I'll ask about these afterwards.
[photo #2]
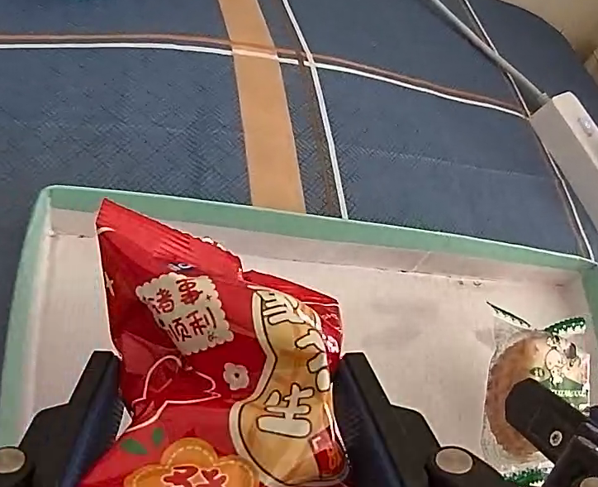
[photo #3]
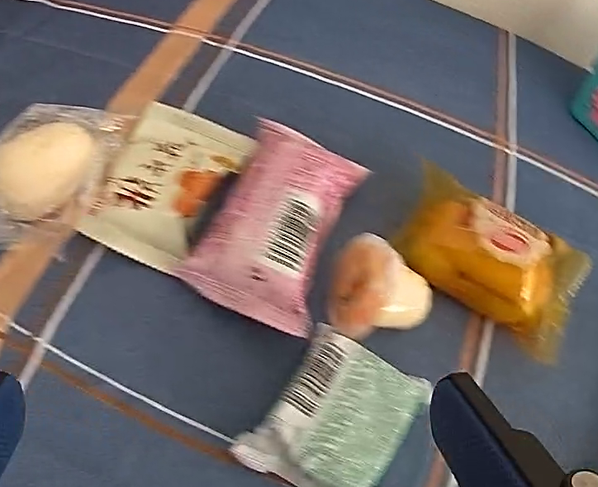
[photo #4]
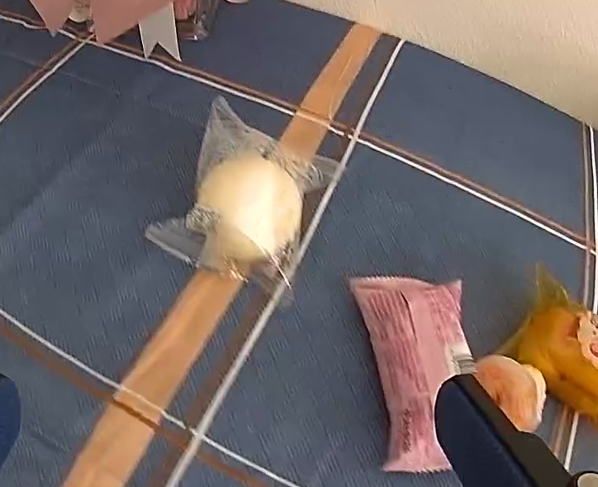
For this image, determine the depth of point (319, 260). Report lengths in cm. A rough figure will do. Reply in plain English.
Somewhere near 29 cm.
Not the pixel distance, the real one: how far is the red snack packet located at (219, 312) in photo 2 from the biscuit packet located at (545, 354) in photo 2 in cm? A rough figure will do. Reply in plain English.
Roughly 15 cm in a straight line.
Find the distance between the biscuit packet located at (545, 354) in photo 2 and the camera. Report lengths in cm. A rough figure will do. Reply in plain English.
Around 19 cm.
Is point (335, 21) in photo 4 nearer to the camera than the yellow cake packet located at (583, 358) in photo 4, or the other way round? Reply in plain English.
That's the yellow cake packet located at (583, 358) in photo 4.
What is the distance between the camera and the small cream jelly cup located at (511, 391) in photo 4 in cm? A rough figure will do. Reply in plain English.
It's roughly 23 cm from the lens.
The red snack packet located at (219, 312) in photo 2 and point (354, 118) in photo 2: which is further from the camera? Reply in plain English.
My answer is point (354, 118) in photo 2.
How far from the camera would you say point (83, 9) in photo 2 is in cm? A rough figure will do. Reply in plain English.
That's 24 cm.
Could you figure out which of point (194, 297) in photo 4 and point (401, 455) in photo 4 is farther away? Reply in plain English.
Looks like point (194, 297) in photo 4.
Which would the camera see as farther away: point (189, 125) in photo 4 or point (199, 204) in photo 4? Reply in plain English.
That would be point (189, 125) in photo 4.
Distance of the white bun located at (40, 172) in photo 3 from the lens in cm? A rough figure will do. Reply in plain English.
Estimated at 21 cm.
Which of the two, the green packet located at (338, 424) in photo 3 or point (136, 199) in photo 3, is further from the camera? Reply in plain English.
The farther one is point (136, 199) in photo 3.
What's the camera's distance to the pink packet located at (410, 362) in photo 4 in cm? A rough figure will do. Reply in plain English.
Approximately 24 cm.
